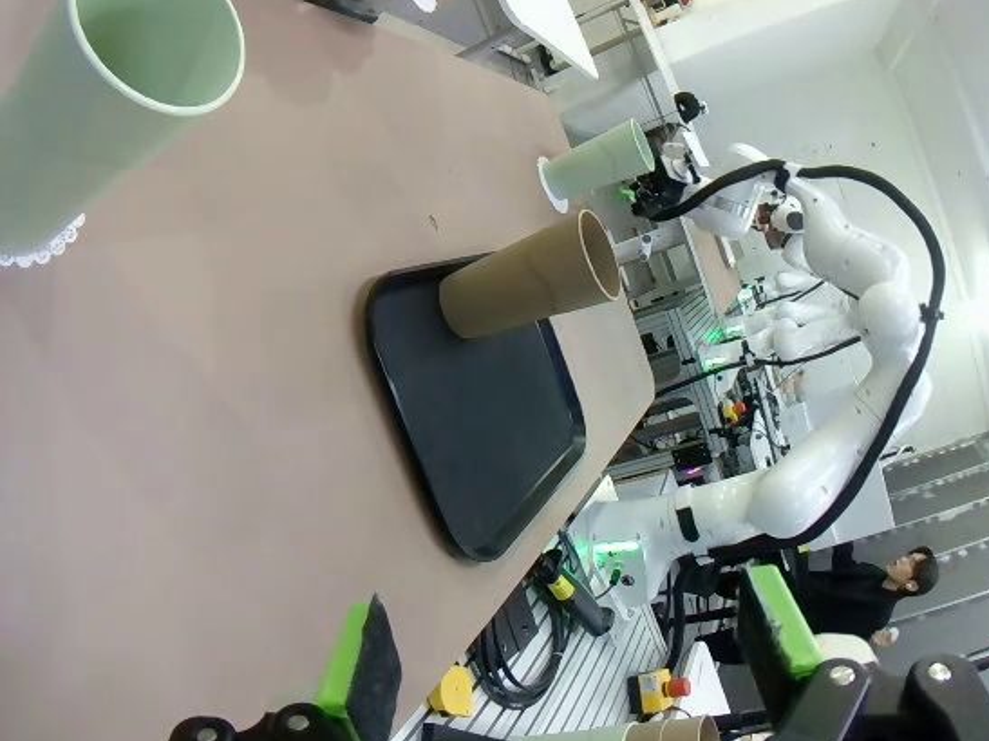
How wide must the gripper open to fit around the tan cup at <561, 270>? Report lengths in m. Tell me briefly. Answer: The width of the tan cup at <561, 270> is 0.069 meters.
